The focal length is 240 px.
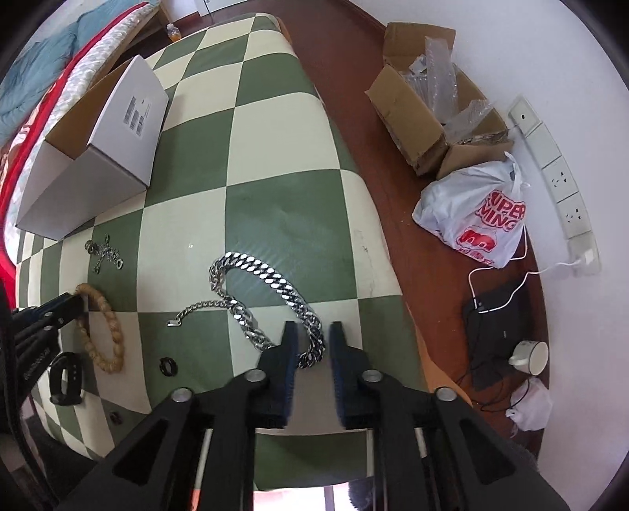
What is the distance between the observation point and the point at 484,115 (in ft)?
1.30

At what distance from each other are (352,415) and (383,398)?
1.0 cm

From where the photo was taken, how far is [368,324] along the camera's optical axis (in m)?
0.13

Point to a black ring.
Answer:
(168, 366)

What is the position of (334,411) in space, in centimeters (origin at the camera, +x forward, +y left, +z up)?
(12.2, -1.2, -8.3)

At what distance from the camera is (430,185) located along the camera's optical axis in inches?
20.79

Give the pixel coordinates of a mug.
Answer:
[531, 356]

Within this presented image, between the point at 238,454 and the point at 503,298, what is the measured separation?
28.06 inches

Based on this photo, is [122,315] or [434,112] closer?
[122,315]

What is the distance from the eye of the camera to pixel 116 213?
156 millimetres

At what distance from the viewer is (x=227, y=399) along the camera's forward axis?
0.06 m

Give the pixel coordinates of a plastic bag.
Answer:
(480, 220)

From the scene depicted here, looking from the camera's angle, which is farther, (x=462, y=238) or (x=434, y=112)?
(x=434, y=112)

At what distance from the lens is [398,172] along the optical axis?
2.022ft

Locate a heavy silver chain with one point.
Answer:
(256,271)

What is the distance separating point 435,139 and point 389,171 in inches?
7.74

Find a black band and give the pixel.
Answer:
(67, 377)

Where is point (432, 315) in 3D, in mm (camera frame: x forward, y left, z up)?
(544, -297, -122)

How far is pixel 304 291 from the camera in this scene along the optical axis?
134mm

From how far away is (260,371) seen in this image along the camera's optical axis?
7.7 centimetres

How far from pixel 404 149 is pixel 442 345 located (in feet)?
1.65

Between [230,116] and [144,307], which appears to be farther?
[230,116]
